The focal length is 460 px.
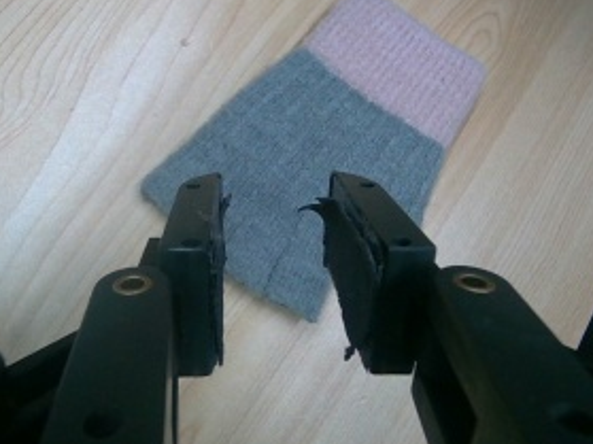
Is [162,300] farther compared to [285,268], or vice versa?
[285,268]

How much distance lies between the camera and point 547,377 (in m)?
0.060

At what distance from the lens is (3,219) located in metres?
0.175

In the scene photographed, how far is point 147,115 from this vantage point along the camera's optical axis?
203 millimetres

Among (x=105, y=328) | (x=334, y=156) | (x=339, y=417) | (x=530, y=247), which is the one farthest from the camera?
(x=530, y=247)

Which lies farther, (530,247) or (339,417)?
(530,247)

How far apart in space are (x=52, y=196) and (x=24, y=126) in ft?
0.114

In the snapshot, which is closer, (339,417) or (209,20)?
(339,417)

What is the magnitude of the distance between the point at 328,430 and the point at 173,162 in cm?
12.8

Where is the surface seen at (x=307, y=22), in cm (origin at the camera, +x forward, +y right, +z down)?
(23.8, 0.5, -10.3)

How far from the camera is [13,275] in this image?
17.1 cm

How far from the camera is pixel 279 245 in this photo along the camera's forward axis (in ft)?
0.651

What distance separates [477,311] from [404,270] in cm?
1.4

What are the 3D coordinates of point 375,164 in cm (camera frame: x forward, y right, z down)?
(21.5, 3.5, -2.6)

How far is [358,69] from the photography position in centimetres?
23.6

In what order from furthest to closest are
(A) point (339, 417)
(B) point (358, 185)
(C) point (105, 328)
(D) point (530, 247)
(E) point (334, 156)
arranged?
(D) point (530, 247), (E) point (334, 156), (A) point (339, 417), (B) point (358, 185), (C) point (105, 328)

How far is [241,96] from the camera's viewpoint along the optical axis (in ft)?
0.696

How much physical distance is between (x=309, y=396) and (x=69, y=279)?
10.8cm

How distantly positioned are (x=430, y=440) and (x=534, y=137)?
21.5 cm

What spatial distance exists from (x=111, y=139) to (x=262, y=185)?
0.070 metres

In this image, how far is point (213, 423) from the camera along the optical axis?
17.7 cm

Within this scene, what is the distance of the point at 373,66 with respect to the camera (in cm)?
23.9

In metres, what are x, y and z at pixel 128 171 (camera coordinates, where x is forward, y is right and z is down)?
(0.194, -0.073, -0.022)
